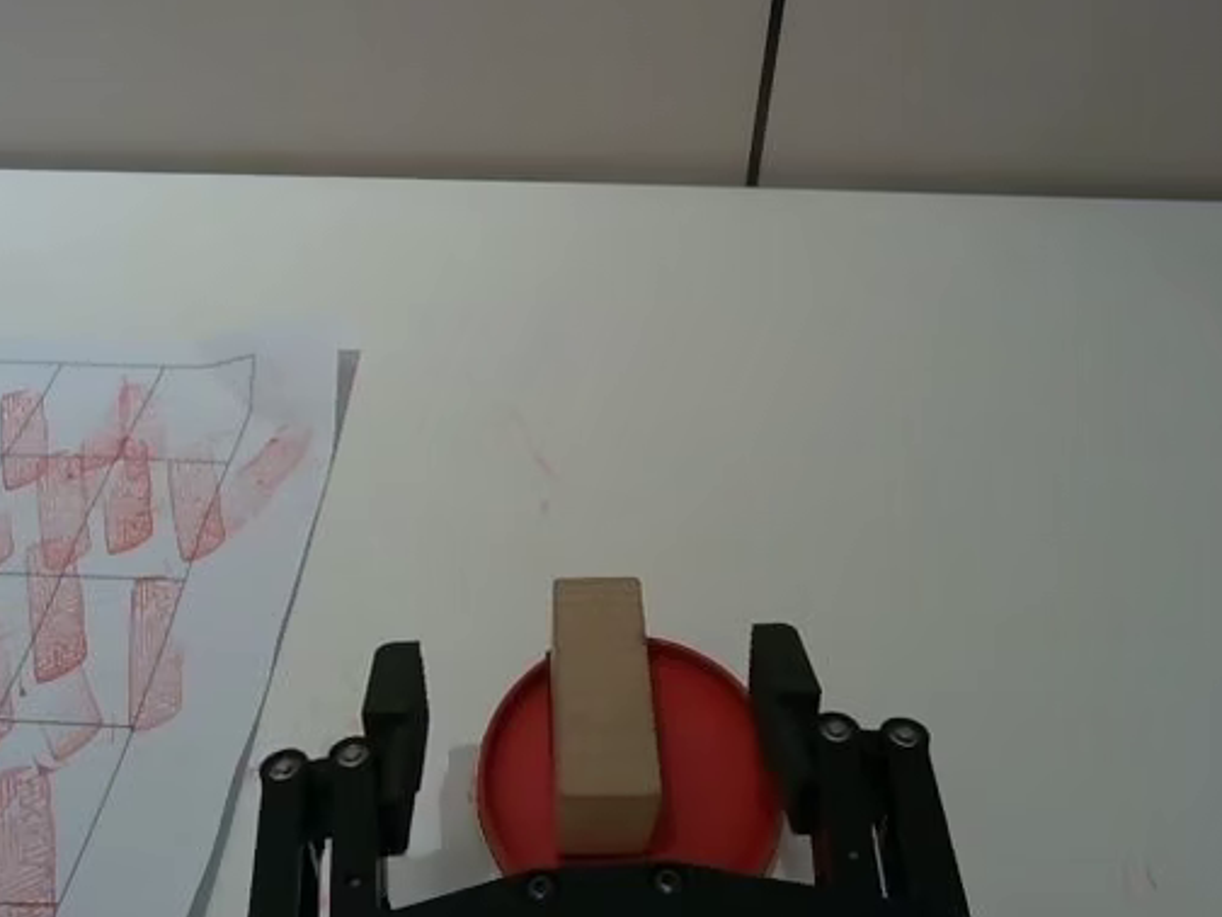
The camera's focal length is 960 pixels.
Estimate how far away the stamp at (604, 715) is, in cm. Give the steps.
Physical size ≈ 1.7 cm
Edges: (554, 718), (653, 714)
Apparent size = √((653 - 554)² + (718 - 714)²) = 99 px
Distance from the camera = focal length × physical size / apparent size = 960 × 1.7 / 99 = 16.5 cm
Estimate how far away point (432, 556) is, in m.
0.253
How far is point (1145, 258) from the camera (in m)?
0.318
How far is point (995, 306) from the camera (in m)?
0.306
